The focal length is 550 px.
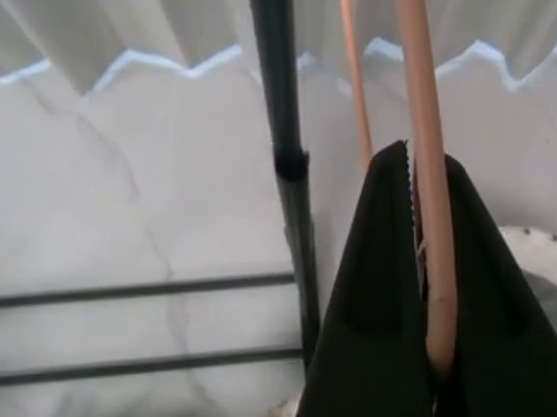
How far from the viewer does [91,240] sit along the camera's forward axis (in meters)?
1.19

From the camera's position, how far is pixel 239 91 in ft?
4.18

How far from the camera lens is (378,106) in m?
1.24

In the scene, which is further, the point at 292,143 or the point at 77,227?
the point at 77,227

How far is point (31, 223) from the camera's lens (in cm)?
120.4

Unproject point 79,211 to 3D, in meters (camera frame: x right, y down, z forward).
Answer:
(-0.402, 0.004, 1.206)

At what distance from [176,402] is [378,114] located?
72.4 centimetres

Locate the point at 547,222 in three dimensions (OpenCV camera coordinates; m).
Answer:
(0.587, 0.031, 1.132)

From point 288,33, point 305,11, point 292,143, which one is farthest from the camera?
point 305,11

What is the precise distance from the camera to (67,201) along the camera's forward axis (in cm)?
121.5

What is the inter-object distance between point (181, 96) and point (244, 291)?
471mm

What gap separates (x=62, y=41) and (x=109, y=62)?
13.7 centimetres

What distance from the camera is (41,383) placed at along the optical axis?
1.10 m

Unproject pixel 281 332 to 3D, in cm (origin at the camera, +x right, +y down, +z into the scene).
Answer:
(1.1, 24.0, 109.6)

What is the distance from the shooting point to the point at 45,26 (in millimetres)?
1109

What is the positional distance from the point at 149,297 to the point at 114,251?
0.399 feet

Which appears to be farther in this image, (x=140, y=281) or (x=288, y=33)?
(x=140, y=281)

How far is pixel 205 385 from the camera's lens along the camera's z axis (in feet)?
3.54

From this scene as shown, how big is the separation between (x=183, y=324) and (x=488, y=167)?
725 millimetres

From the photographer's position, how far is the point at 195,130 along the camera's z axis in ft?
4.11

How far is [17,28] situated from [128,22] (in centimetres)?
22.0

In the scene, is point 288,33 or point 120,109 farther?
point 120,109

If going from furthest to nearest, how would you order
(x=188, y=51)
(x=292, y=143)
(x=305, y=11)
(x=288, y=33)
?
1. (x=188, y=51)
2. (x=305, y=11)
3. (x=292, y=143)
4. (x=288, y=33)
